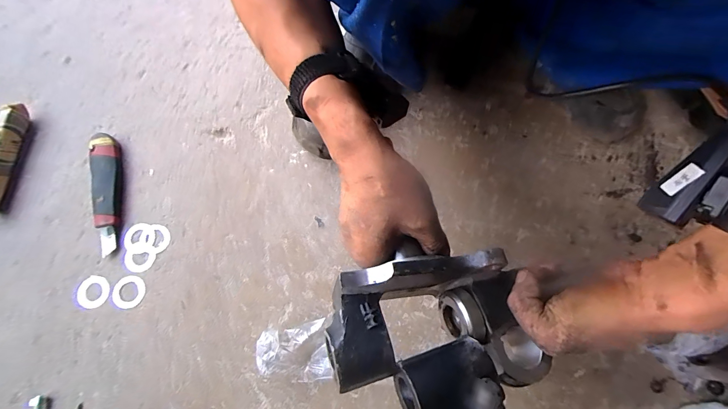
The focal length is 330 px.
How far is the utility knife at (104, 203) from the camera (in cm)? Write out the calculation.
Opposite edges: (105, 133), (104, 258)
Real size parallel to the image plane ≈ 17.4 cm
Apparent size = √((105 − 104)² + (258 − 133)²) = 125 px
Depth = focal length × real size ÷ apparent size = 330 × 17.4 ÷ 125 = 45.9 cm
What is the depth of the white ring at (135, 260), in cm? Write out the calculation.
Opposite edges: (123, 257), (156, 257)
Real size parallel to the image plane ≈ 4.4 cm
Apparent size = 156 − 123 = 33 px
Depth = focal length × real size ÷ apparent size = 330 × 4.4 ÷ 33 = 44.0 cm
